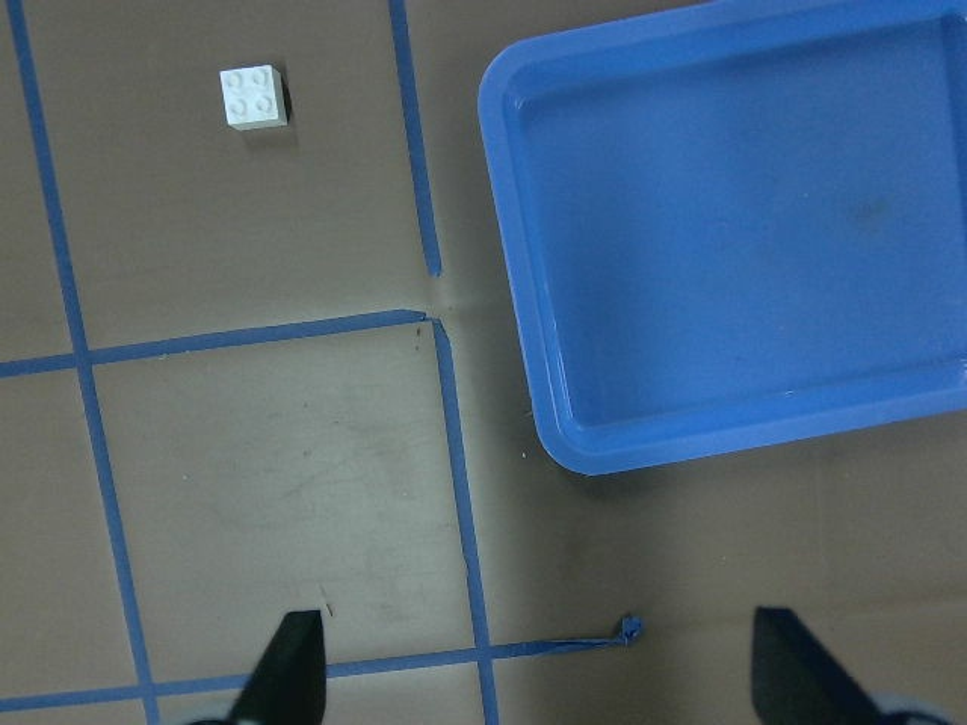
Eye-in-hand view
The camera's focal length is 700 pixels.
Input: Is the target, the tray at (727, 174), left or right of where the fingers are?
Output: right
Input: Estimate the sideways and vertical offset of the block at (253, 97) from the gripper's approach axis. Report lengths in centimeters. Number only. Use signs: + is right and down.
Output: [-15.8, -18.9]
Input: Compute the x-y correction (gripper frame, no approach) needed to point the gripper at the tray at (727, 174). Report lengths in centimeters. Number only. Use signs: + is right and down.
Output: [13.8, -14.6]
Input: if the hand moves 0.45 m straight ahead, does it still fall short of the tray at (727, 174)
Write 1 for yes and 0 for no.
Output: 0
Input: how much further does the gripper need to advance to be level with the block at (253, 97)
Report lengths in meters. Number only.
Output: 0.289
